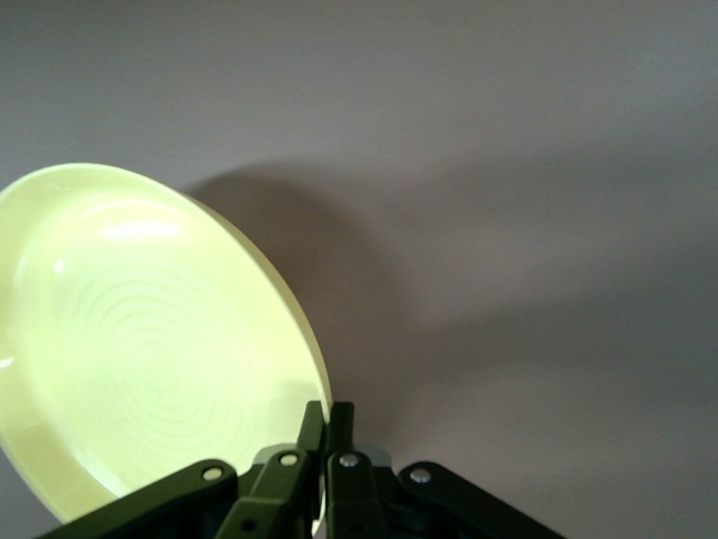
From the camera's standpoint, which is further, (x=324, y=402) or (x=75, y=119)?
(x=75, y=119)

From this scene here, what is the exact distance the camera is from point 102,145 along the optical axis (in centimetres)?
24.1

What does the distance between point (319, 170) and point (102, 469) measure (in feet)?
0.62

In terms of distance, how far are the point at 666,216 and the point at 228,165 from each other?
0.722ft

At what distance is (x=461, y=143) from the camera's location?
0.21 meters

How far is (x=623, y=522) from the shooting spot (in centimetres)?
23.7

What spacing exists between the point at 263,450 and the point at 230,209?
14.7 cm

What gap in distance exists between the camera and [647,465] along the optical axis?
22.8 centimetres

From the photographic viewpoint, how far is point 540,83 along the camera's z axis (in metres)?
0.20

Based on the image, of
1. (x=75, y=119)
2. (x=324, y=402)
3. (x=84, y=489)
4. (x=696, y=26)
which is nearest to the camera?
(x=324, y=402)

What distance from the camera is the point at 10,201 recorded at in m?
0.17

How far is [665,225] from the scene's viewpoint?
8.07 inches

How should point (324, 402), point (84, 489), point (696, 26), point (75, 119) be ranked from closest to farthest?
point (324, 402), point (696, 26), point (84, 489), point (75, 119)

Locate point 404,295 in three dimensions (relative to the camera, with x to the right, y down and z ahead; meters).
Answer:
(0.023, 0.013, 0.230)

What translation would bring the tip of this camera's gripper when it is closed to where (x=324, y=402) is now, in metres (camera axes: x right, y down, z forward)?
(-0.002, -0.015, -0.015)

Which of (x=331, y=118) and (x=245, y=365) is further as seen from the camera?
(x=331, y=118)

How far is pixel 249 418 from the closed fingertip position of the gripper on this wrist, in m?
0.05

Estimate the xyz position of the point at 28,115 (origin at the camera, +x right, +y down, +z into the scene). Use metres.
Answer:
(-0.189, -0.089, 0.244)

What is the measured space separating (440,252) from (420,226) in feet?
0.06

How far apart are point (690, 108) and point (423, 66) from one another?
122 mm

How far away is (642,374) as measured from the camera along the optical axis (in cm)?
21.9

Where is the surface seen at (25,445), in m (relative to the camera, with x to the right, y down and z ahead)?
(-0.163, 0.084, 0.208)

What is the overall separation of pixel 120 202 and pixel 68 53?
0.12 m

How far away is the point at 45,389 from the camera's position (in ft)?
0.71

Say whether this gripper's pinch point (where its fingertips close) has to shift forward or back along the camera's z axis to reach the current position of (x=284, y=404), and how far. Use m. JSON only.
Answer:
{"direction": "forward", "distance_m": 0.020}

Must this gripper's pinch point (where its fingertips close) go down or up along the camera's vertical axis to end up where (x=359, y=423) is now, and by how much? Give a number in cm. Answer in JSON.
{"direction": "down", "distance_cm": 2.8}

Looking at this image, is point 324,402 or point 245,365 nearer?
point 324,402
